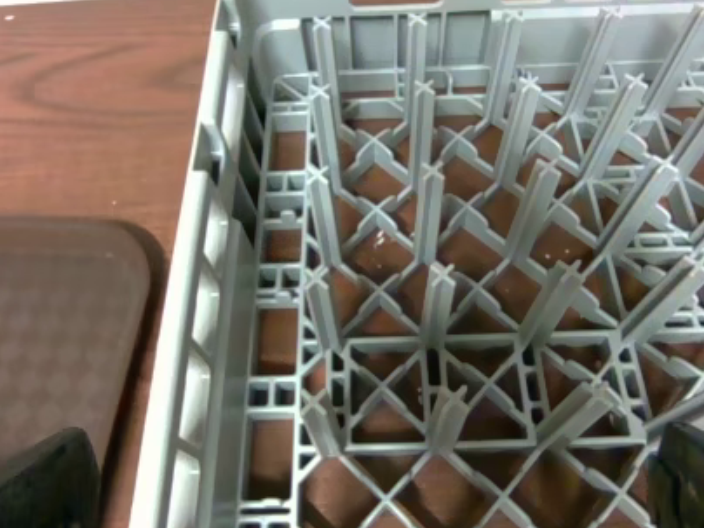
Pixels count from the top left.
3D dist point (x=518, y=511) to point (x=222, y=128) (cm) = 23.5
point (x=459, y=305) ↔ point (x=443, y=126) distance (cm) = 13.7
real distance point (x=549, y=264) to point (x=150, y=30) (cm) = 36.0
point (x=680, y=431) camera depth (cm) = 8.9
